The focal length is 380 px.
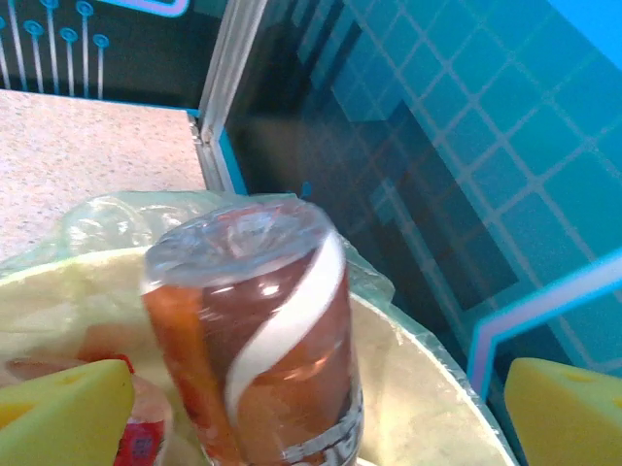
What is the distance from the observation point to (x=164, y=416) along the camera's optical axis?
139 mm

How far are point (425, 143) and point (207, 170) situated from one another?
15.08 inches

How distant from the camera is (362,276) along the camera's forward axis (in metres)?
0.174

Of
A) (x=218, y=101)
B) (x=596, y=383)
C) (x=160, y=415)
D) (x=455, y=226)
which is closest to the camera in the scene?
(x=596, y=383)

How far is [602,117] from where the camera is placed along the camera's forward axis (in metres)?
0.200

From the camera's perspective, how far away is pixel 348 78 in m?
0.372

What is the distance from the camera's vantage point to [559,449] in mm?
75

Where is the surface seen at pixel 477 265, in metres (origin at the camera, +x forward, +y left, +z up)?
(0.267, -0.116, -0.020)

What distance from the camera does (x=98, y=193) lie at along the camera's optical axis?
18.72 inches

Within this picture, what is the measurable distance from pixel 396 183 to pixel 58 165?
0.420 meters

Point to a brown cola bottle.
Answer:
(262,330)

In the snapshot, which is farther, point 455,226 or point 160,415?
point 455,226

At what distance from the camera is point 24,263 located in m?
0.123

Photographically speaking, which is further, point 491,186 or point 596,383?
point 491,186

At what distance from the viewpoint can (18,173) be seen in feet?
1.464

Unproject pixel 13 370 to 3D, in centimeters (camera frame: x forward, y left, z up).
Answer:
(13.4, 10.7, -4.8)

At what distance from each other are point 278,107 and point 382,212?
0.784 ft

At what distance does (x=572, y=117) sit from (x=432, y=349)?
15.4cm
